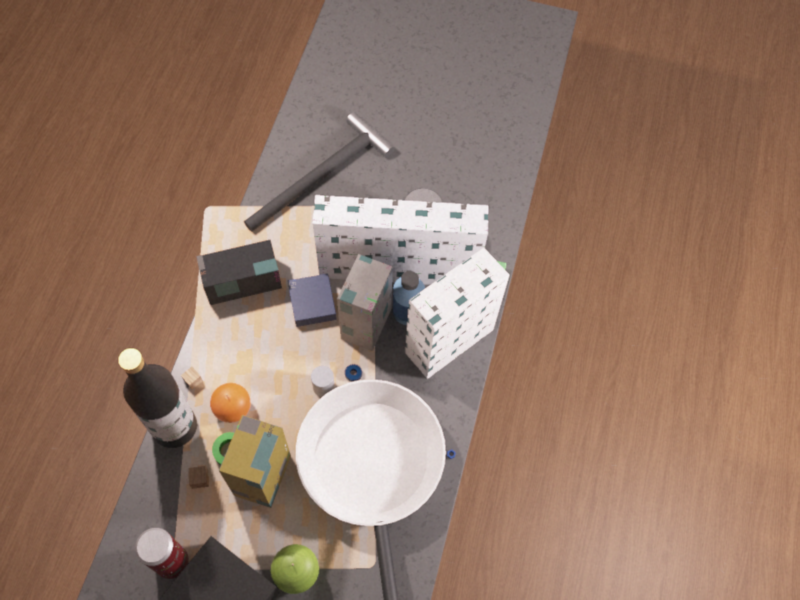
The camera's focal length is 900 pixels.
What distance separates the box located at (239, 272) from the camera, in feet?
Looks like 5.1 ft.
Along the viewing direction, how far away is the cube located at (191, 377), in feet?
Roughly 5.0 ft from the viewpoint.
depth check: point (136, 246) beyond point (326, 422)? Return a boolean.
true
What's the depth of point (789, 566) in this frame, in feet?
Point (789, 566) sits about 6.7 ft away.
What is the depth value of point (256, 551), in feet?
4.7 ft, roughly.
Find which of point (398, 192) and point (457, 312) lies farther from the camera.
Point (398, 192) is deeper.
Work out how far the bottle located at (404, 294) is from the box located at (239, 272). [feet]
It's about 0.9 ft.
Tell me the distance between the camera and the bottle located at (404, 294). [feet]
Somewhere near 4.9 ft.
